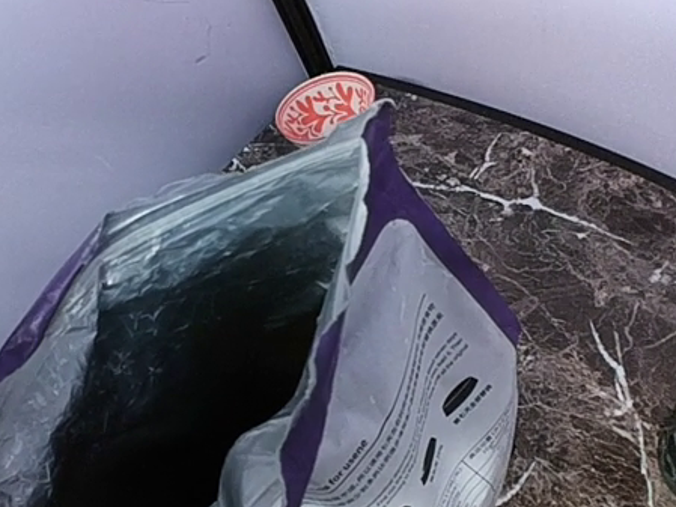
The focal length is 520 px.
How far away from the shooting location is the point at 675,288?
14.83 inches

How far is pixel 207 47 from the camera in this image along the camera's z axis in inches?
23.71

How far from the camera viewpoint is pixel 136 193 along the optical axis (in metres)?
0.608

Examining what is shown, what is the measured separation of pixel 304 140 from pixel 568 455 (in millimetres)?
420

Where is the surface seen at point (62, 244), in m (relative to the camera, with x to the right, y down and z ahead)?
(-0.326, -0.015, 0.554)

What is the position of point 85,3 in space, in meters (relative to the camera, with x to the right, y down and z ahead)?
(-0.261, -0.275, 0.465)

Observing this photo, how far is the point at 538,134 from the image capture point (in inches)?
20.26

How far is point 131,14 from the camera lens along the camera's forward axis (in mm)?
510

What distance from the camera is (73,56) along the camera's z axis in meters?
0.480

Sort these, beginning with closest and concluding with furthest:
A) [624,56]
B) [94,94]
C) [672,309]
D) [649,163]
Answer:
[672,309]
[624,56]
[649,163]
[94,94]

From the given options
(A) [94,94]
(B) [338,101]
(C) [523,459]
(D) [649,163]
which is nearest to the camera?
(C) [523,459]

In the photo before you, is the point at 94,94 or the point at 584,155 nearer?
the point at 584,155

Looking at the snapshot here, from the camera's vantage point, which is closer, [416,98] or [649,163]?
[649,163]

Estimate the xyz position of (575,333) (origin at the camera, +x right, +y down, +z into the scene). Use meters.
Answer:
(0.193, 0.061, 0.385)

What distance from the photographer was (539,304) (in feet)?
1.343

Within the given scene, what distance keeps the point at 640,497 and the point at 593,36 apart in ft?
1.244

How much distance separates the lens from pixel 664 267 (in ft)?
1.280

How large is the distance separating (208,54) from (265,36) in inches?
3.71

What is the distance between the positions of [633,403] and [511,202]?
0.715 feet

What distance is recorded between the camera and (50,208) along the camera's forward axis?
525 mm

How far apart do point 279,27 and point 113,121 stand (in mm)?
268

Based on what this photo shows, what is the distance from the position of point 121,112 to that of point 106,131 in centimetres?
2.9

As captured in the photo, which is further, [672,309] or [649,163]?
[649,163]
